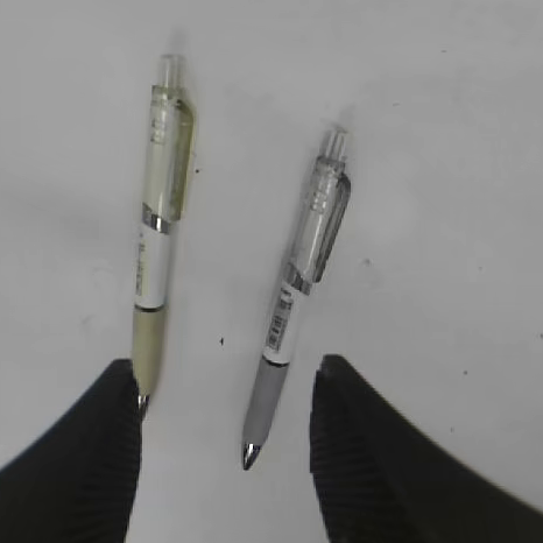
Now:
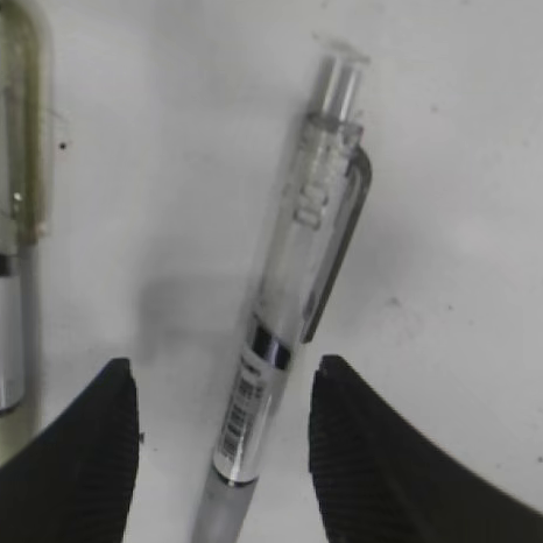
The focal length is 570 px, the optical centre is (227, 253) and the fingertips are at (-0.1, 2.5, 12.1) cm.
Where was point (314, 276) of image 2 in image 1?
[320, 240]
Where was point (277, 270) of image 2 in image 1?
[302, 237]
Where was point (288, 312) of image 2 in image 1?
[307, 261]
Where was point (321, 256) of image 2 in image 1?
[324, 229]
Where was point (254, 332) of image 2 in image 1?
[288, 272]
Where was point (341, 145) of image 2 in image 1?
[334, 171]
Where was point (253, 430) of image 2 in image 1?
[286, 329]
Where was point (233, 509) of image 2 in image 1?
[275, 383]
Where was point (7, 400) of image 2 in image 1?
[157, 303]
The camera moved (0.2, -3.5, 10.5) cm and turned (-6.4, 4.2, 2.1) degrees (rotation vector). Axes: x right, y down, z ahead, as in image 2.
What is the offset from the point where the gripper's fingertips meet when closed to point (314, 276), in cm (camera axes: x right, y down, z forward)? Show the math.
Match in image 1: (320, 240)
Lens distortion: small
With the camera's turn undone = (320, 240) rotated by (6.4, -4.2, -2.1) degrees = (276, 174)
Shift in y = 174 - 276 = -102 px
Pixels from centre = 174 - 253 = -79 px
Depth = (focal length · move down - pixels from centre · move ahead) / shift = (570 · (-3.5) - (-79) · 10.5) / (-102) = (-1995 - (-829.5)) / (-102) = -1165.5 / (-102) = 11.4 cm
Right of the camera = (x - centre x) · depth / focal length = (314 - 227) · 11.4 / 570 = 1.7 cm
Down from the camera = (y - centre y) · depth / focal length = (276 - 253) · 11.4 / 570 = 0.5 cm
From the fingertips = (right, down, depth) - fingertips = (1.7, 0.5, 11.4) - (-0.1, 2.5, 12.1) = (1.8, -2.0, -0.7) cm
Would the fingertips close on that exact spot? no
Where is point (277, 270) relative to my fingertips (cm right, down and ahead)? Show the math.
Match in image 1: (302, 237)
Lens distortion: small
With the camera's turn undone = (302, 237) rotated by (6.4, -4.2, -2.1) degrees = (259, 171)
Shift in y = 171 - 270 = -99 px
Pixels from centre = 171 - 253 = -82 px
Depth = (focal length · move down - pixels from centre · move ahead) / shift = (570 · (-3.5) - (-82) · 10.5) / (-99) = (-1995 - (-861)) / (-99) = -1134 / (-99) = 11.5 cm
Right of the camera = (x - centre x) · depth / focal length = (277 - 227) · 11.5 / 570 = 1.0 cm
Down from the camera = (y - centre y) · depth / focal length = (270 - 253) · 11.5 / 570 = 0.3 cm
From the fingertips = (right, down, depth) - fingertips = (1.0, 0.3, 11.5) - (-0.1, 2.5, 12.1) = (1.1, -2.2, -0.6) cm
Would the fingertips close on that exact spot? no
